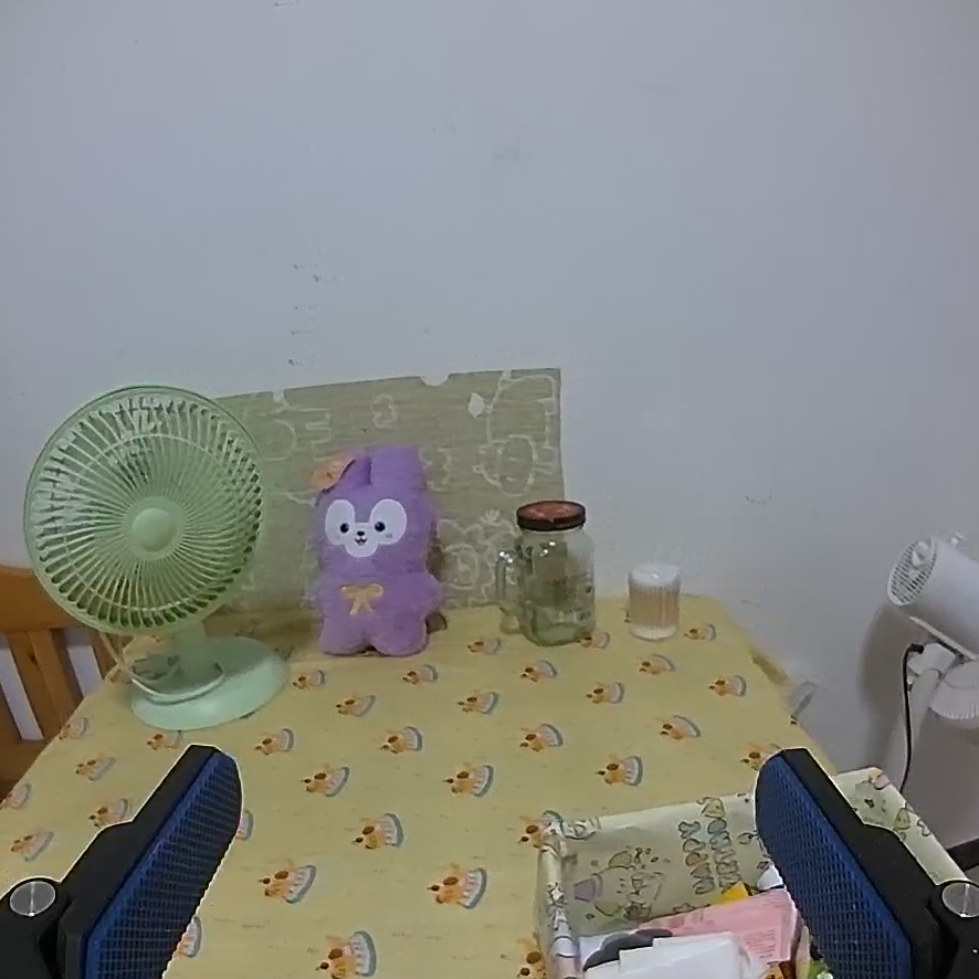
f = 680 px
**From the middle of the image, which direction, left or right, should a sideways sweep go so that it reaches the border having never met the green desk fan?**
right

**If the green desk fan and the purple plush rabbit traded places in a tray, with the purple plush rabbit moving to where the green desk fan is, which way in the image would the purple plush rabbit move, left or right?**
left

**Suppose the lens is sharp at the distance of the purple plush rabbit. Is the green desk fan blurry from being in front of the focus or behind the focus?**
in front of the focus

**Would a depth camera at this viewpoint give the purple plush rabbit a greater depth reading than the green desk fan?**
yes

